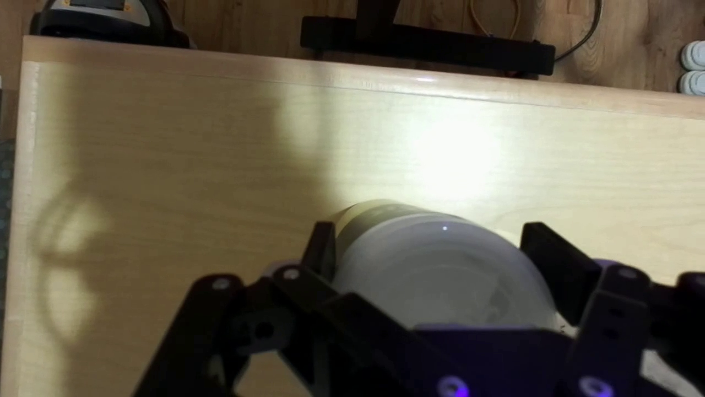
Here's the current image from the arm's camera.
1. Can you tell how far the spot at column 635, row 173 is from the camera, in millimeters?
Somewhere near 369 mm.
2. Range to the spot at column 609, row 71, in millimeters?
Maybe 1186 mm.
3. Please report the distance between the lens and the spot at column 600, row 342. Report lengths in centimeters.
Depth: 8.3 cm.
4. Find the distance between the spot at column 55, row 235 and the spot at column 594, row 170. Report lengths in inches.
It comes to 18.9 in.
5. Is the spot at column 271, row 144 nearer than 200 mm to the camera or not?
no
